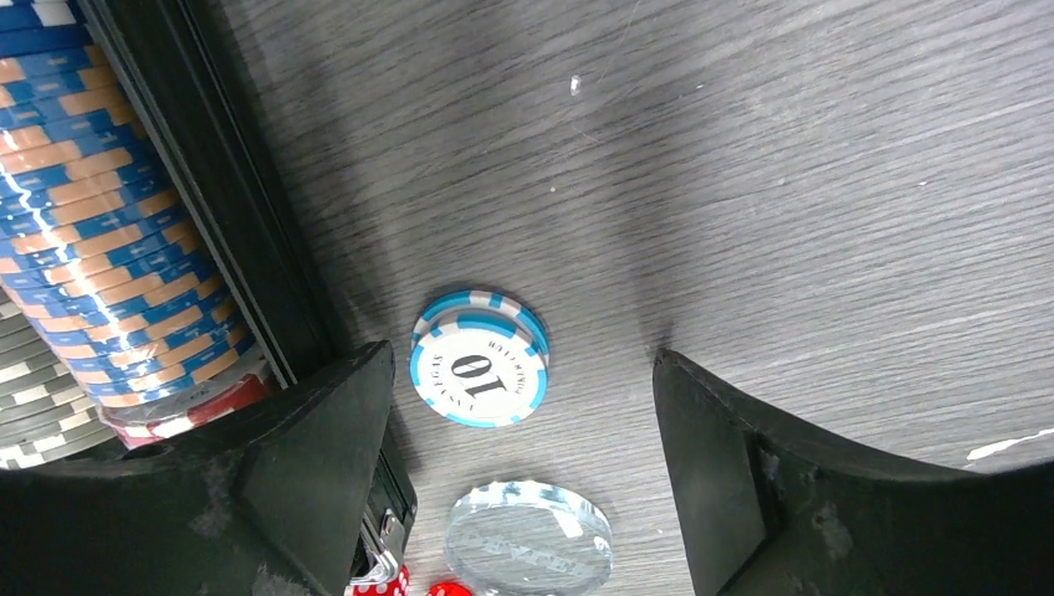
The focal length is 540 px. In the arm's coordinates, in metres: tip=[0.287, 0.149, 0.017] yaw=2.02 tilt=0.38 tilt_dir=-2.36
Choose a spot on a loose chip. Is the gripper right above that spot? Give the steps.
Loose chip: at (479, 375)
Where the gripper would land: (519, 358)
Offset right in the picture ≈ -0.012 m
Offset up in the picture ≈ -0.008 m
Picture right, in the arm's axes = (cos(yaw), sin(yaw)) = (cos(2.02), sin(2.02)) = (-0.434, 0.901)
Picture up, in the arm's axes = (-sin(yaw), cos(yaw)) = (-0.901, -0.434)
Move = offset right · picture right + offset up · picture up = -0.012 · (-0.434, 0.901) + (-0.008) · (-0.901, -0.434) = (0.012, -0.007) m
Goal = tip + move = (0.287, 0.149) + (0.012, -0.007) = (0.299, 0.142) m
Distance to move = √(0.012² + (-0.007)²) = 0.014 m
Lined up (within 0.02 m)? 0.014 < 0.02, so yes
